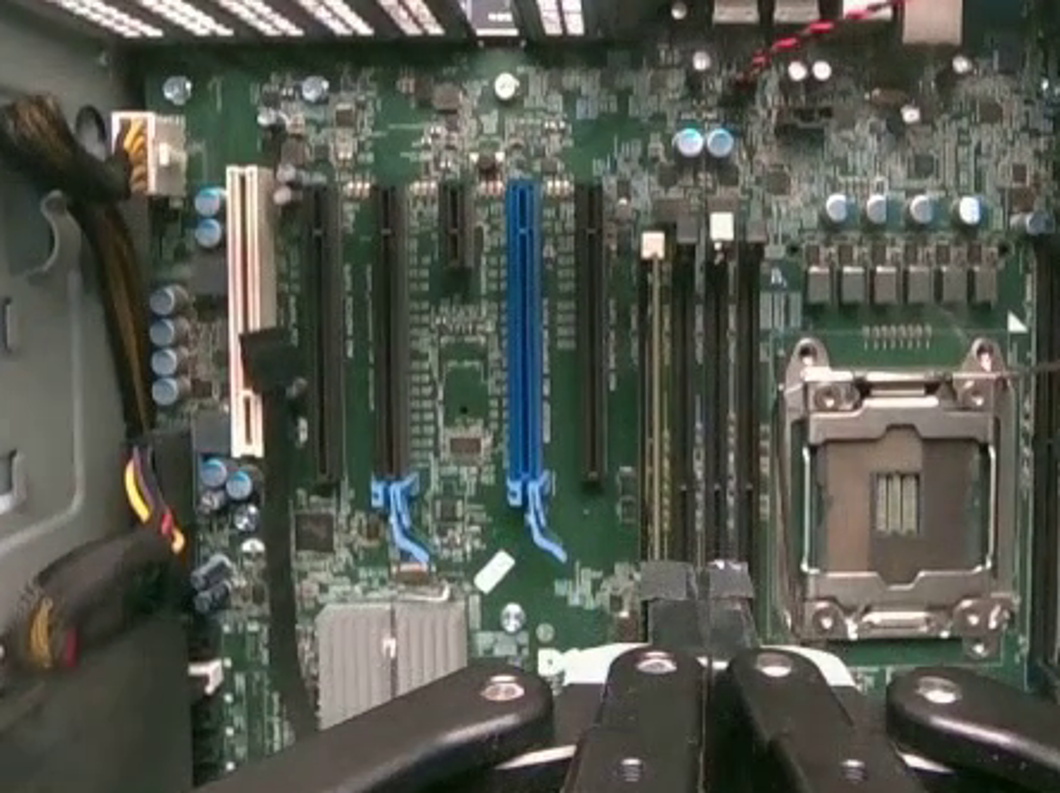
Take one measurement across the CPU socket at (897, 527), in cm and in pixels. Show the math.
Real span ≈ 8.3 cm
Opposite edges: (896, 371), (899, 635)
Apparent span = sqrt((899 - 896)^2 + (635 - 371)^2) = 264 px
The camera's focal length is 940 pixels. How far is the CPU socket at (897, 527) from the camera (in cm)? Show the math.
Distance = focal length * real span / apparent span = 940 * 8.3 / 264 = 29.6 cm
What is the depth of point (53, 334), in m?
0.251
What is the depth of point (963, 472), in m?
0.294
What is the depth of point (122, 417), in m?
0.284
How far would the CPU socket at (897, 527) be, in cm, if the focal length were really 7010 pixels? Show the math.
Distance = focal length * real span / apparent span = 7010 * 8.3 / 264 = 220.4 cm
